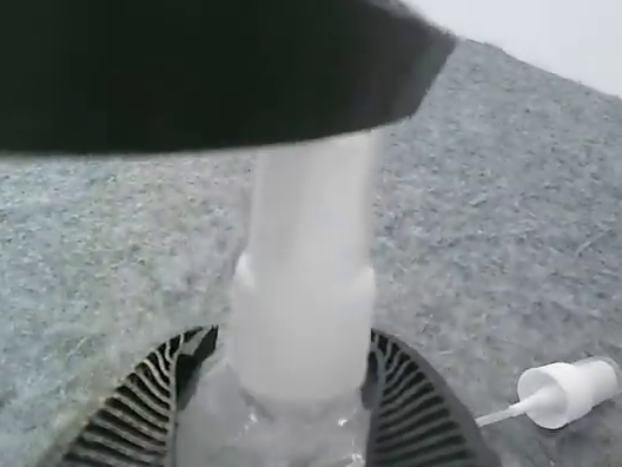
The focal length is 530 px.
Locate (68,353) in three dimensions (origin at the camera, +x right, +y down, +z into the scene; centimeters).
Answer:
(-10.5, 5.2, 23.1)

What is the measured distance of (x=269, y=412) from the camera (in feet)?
0.361

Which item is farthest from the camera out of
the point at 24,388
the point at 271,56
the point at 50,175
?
the point at 50,175

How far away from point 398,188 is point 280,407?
221mm

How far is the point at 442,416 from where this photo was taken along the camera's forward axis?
0.090m

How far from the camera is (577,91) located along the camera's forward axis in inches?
15.51

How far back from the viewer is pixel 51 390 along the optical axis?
219 millimetres

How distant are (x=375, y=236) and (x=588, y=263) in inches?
4.35

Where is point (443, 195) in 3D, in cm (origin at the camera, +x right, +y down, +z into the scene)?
(7.7, -2.2, 31.0)

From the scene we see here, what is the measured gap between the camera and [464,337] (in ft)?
0.803

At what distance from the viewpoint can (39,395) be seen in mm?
218

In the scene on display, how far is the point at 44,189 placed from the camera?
0.985 feet

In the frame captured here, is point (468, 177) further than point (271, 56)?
Yes

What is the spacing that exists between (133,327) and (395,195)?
0.525 feet

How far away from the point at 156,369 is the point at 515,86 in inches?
14.55

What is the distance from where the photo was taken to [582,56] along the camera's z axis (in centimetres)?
39.0

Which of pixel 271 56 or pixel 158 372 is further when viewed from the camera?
pixel 158 372
